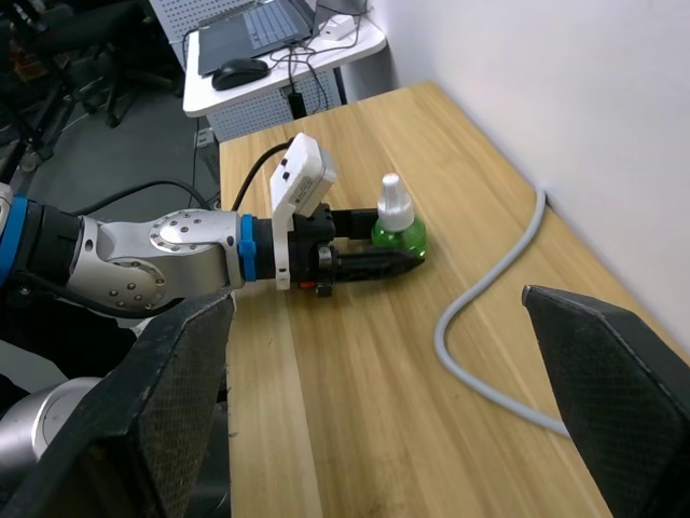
Q1. please estimate depth for the point at 589,232
Use a full sentence.
A1. The distance from the camera to the point at 589,232 comes out to 14 inches.

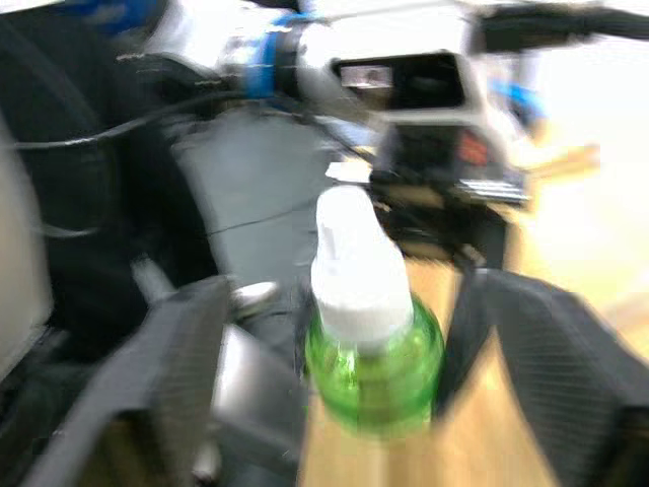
Q2. please estimate depth for the point at 170,16
Use a full sentence.
A2. The distance from the camera to the point at 170,16 comes out to 10 inches.

